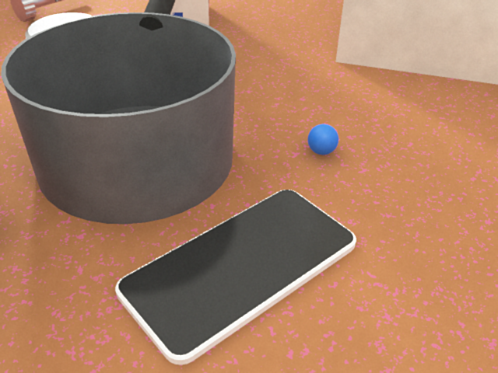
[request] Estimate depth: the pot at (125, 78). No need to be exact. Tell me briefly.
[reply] From the lens, the pot at (125, 78) is about 50 cm away.
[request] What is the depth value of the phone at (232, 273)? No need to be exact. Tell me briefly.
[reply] The distance between the lens and the phone at (232, 273) is 35 cm.
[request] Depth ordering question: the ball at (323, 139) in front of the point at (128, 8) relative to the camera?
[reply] yes
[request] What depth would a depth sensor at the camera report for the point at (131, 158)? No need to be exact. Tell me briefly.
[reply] From the viewpoint of this photo, the point at (131, 158) is 36 cm away.
